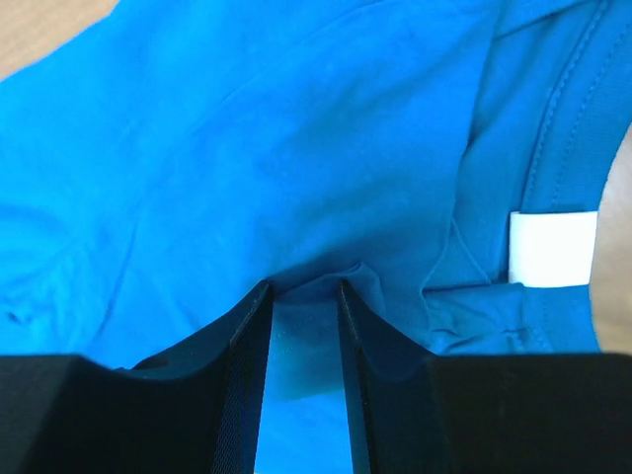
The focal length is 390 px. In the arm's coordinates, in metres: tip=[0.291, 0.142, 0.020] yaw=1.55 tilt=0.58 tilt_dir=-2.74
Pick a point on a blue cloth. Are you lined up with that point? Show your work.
Blue cloth: at (202, 148)
Spot straight below the gripper: (302, 290)
Gap right in the picture ≈ -0.034 m
Gap up in the picture ≈ 0.052 m
Picture right, in the arm's axes = (cos(yaw), sin(yaw)) = (cos(1.55), sin(1.55)) = (0.021, 1.000)
Picture up, in the arm's axes = (-sin(yaw), cos(yaw)) = (-1.000, 0.021)
Move = gap right × picture right + gap up × picture up = -0.034 × (0.021, 1.000) + 0.052 × (-1.000, 0.021) = (-0.053, -0.033) m
Target = tip + move = (0.291, 0.142) + (-0.053, -0.033) = (0.238, 0.109) m
Distance to move = √((-0.053)² + (-0.033)²) = 0.062 m
Lined up (within 0.02 m)? 0.062 ≥ 0.02, so no
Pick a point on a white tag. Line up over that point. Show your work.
White tag: at (551, 246)
Spot straight below the gripper: (302, 290)
Gap right in the picture ≈ 0.083 m
Gap up in the picture ≈ 0.024 m
Picture right, in the arm's axes = (cos(yaw), sin(yaw)) = (cos(1.55), sin(1.55)) = (0.021, 1.000)
Picture up, in the arm's axes = (-sin(yaw), cos(yaw)) = (-1.000, 0.021)
Move = gap right × picture right + gap up × picture up = 0.083 × (0.021, 1.000) + 0.024 × (-1.000, 0.021) = (-0.022, 0.084) m
Target = tip + move = (0.291, 0.142) + (-0.022, 0.084) = (0.269, 0.226) m
Distance to move = √((-0.022)² + 0.084²) = 0.087 m
Lined up before the move (within 0.02 m)? 0.087 ≥ 0.02, so no
